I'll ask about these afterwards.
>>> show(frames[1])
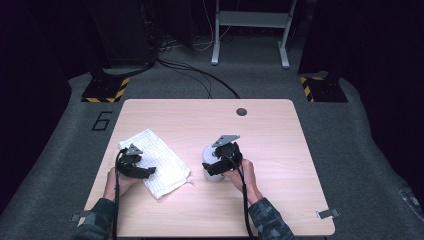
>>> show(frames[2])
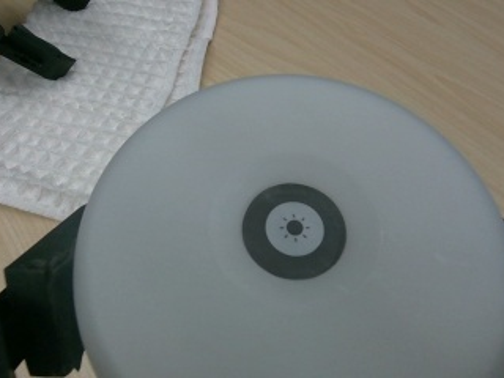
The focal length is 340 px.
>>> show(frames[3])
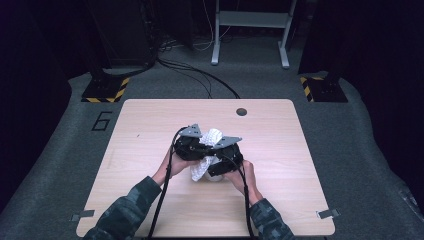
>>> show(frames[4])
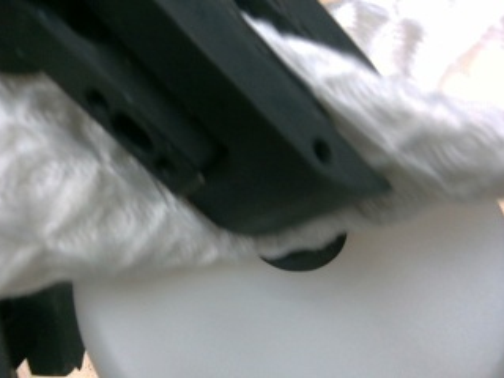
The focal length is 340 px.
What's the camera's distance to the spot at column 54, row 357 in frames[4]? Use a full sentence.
The distance from the camera to the spot at column 54, row 357 in frames[4] is 6.4cm.

